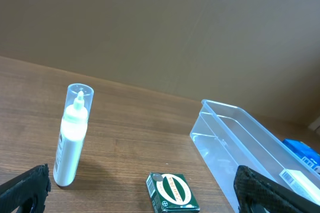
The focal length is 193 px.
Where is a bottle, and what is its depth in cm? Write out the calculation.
Position in the image: (72, 139)
Endpoints: (59, 133), (84, 137)
Size in pixels = √((84 - 59)² + (137 - 133)²) = 25 px
True size ≈ 2.9 cm
Distance from the camera = focal length × true size / size in pixels = 193 × 2.9 / 25 = 22.4 cm
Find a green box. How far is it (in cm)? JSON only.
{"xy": [172, 192], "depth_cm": 28.1}
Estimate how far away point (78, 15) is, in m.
0.499
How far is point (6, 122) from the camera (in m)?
0.329
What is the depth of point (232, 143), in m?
0.354
